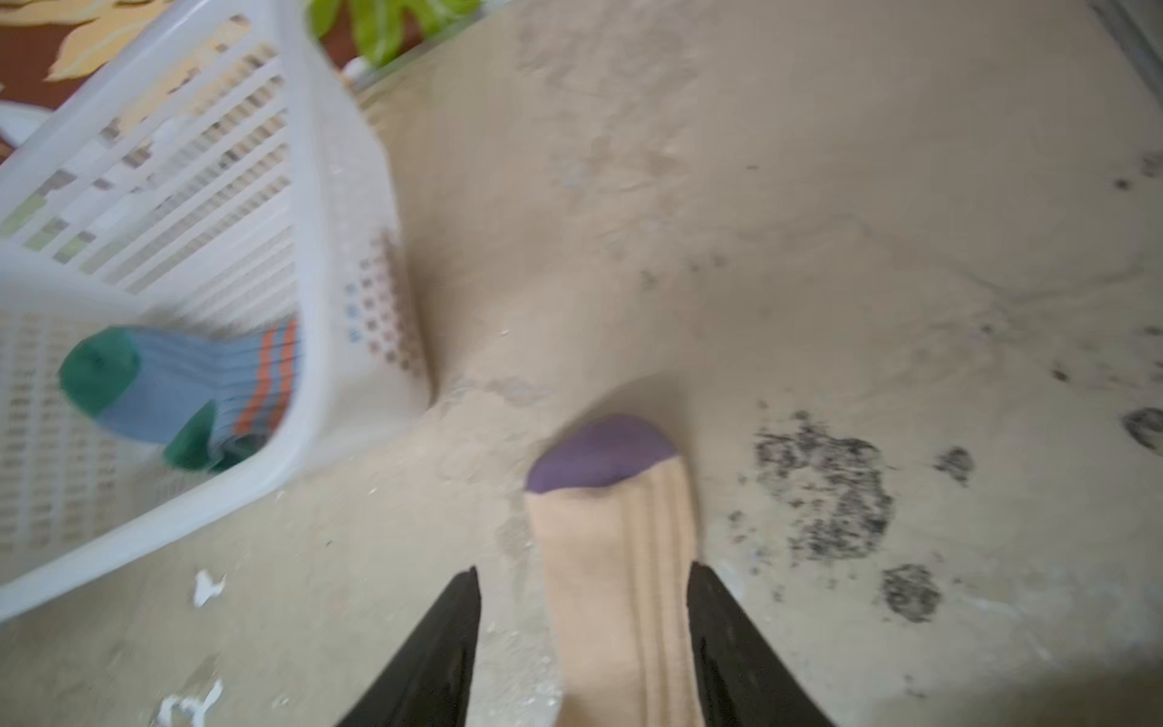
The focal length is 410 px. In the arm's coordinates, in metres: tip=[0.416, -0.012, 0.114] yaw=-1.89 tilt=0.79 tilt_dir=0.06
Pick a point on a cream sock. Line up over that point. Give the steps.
Cream sock: at (620, 566)
Spot straight below the gripper: (657, 538)
Offset right in the picture ≈ -0.018 m
Offset up in the picture ≈ -0.012 m
Picture right, in the arm's axes = (cos(yaw), sin(yaw)) = (cos(-1.89), sin(-1.89)) = (-0.314, -0.949)
Picture up, in the arm's axes = (-sin(yaw), cos(yaw)) = (0.949, -0.314)
Move = offset right × picture right + offset up × picture up = -0.018 × (-0.314, -0.949) + (-0.012) × (0.949, -0.314) = (-0.006, 0.021) m
Goal = tip + move = (0.416, -0.012) + (-0.006, 0.021) = (0.410, 0.009) m
Length of the move = √((-0.006)² + 0.021²) = 0.022 m
Lined up already (within 0.02 m)? 0.022 ≥ 0.02, so no
